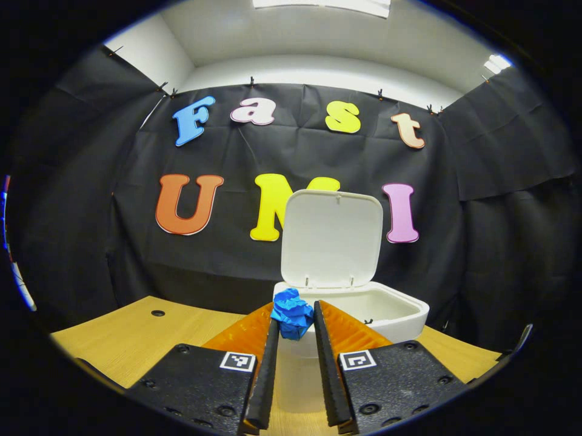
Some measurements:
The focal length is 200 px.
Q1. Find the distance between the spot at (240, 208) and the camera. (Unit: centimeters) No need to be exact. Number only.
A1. 74

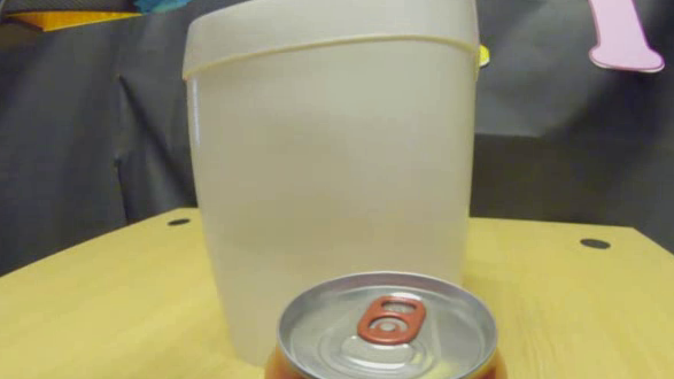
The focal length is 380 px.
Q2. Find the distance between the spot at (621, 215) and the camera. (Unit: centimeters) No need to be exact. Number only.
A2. 58

